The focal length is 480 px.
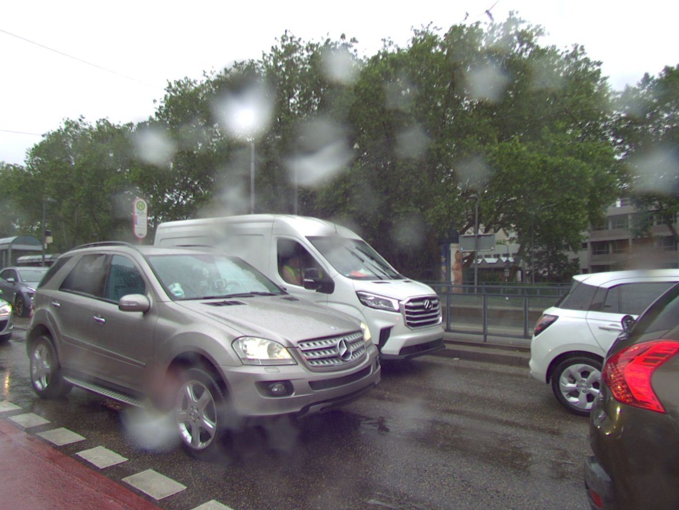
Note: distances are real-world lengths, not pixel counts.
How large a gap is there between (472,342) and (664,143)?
43.3 metres

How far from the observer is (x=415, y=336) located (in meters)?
6.66

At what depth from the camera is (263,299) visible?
4.48 m

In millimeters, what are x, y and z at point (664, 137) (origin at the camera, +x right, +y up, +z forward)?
(27077, 9512, 43051)

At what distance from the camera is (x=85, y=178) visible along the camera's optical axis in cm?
4971

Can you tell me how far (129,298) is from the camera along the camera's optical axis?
410cm

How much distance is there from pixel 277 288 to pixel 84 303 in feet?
6.65

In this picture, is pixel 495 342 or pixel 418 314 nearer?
pixel 418 314

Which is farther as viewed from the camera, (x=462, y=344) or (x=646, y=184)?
(x=646, y=184)

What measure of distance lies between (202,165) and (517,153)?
1217 inches

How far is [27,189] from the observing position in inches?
2255

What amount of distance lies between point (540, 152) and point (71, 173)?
4906 cm

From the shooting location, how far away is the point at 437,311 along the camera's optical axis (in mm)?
7129

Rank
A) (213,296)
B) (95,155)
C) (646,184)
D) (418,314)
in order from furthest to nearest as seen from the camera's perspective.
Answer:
1. (95,155)
2. (646,184)
3. (418,314)
4. (213,296)

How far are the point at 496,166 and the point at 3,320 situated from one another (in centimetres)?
2806

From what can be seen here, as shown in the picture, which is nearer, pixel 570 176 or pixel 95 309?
pixel 95 309

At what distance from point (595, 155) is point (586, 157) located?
0.63 metres

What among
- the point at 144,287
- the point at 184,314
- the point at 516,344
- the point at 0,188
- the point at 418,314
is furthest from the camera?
the point at 0,188

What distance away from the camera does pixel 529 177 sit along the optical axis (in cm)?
3167

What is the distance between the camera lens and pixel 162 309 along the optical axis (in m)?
4.05

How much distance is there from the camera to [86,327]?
471 cm

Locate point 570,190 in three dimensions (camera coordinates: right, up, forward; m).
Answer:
(13.76, 3.76, 30.32)

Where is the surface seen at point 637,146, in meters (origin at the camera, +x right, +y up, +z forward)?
(27.14, 9.60, 46.83)
